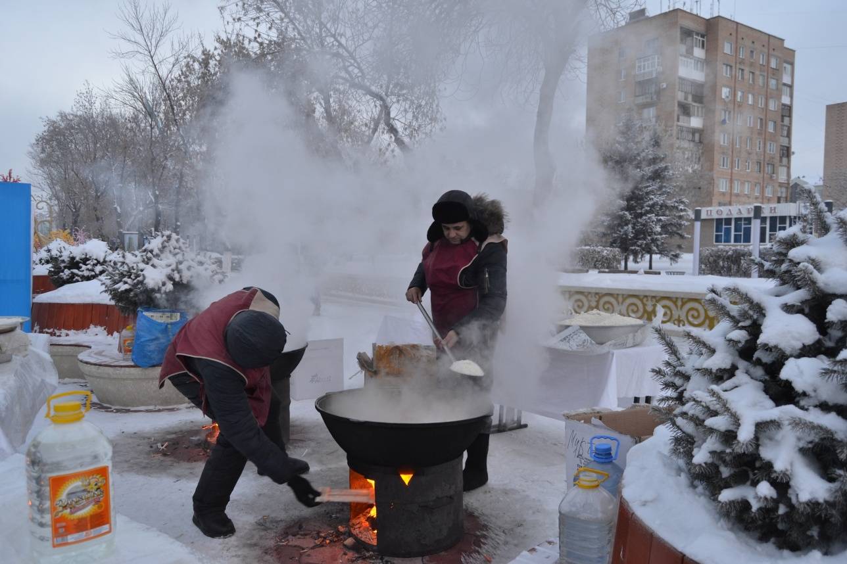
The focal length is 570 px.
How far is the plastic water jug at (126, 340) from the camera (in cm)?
572.3
